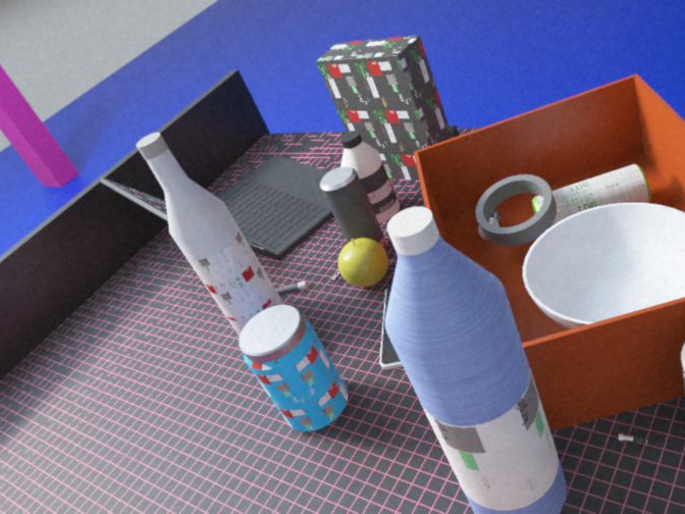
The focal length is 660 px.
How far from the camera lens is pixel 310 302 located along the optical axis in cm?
92.3

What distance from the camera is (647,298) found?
69.0 cm

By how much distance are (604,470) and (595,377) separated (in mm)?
81

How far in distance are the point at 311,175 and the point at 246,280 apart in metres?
0.390

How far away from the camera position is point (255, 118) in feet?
4.698

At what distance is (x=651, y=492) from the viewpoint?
0.542m

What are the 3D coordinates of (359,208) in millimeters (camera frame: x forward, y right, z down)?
(894, 23, -66)

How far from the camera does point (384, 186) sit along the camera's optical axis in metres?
0.986

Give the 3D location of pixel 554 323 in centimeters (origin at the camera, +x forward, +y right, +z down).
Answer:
(71.9, 23.3, 7.4)

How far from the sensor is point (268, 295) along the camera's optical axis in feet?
2.901

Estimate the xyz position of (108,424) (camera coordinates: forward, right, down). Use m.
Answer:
(0.885, -0.310, 0.223)

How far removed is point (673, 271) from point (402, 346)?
0.400m

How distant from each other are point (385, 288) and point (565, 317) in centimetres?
29.8

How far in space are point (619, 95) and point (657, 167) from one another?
0.108 meters

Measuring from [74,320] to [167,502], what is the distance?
50.1cm

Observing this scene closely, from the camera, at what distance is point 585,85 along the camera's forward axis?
2.336 m

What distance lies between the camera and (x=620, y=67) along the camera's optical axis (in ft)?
7.671

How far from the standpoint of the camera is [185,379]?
89.7 centimetres
